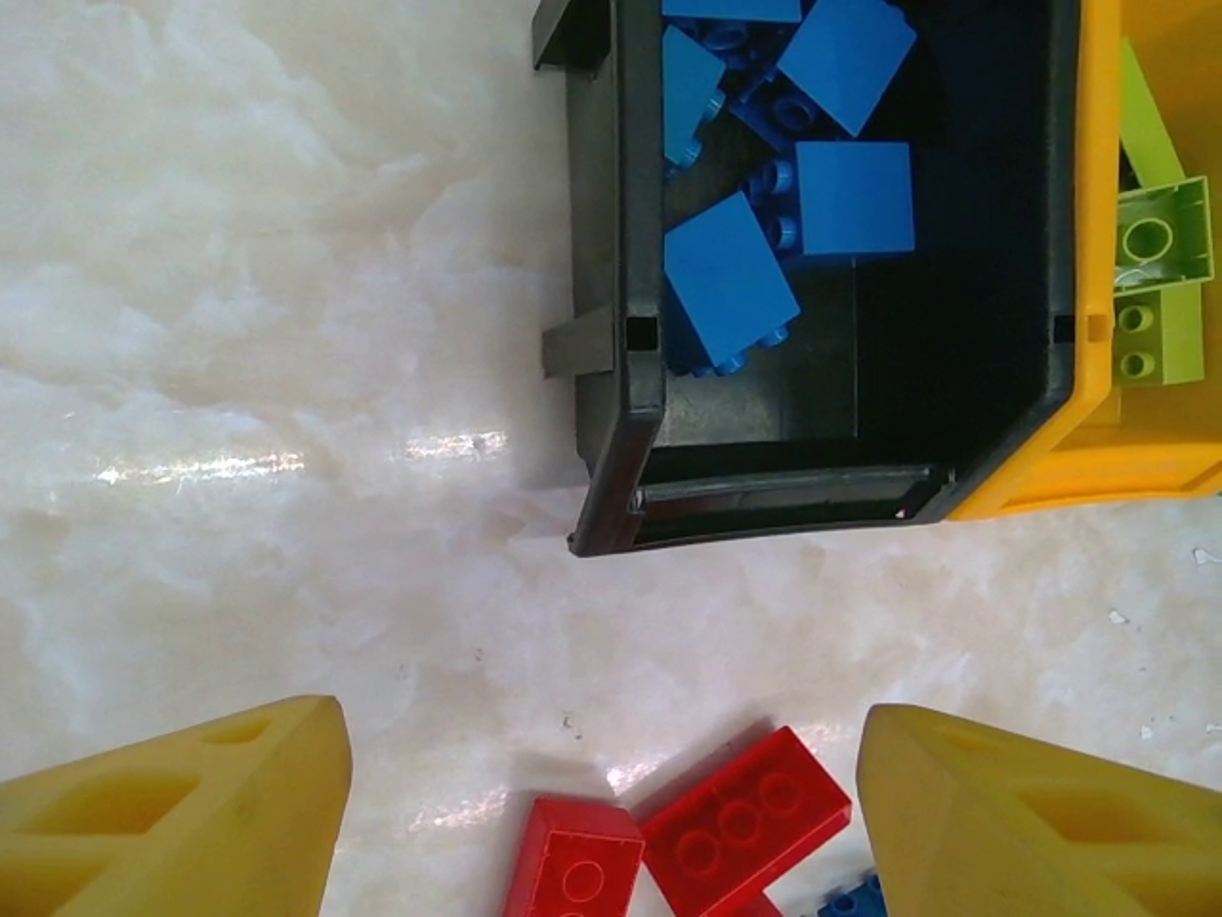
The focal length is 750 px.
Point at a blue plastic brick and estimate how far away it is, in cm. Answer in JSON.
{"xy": [732, 304], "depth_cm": 20.8}
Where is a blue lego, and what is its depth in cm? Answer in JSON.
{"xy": [833, 201], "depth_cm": 21.4}
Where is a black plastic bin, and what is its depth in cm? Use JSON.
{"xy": [923, 363], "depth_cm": 22.8}
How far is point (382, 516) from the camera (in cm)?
21.8
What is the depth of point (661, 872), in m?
0.23
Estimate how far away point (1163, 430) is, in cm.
26.3
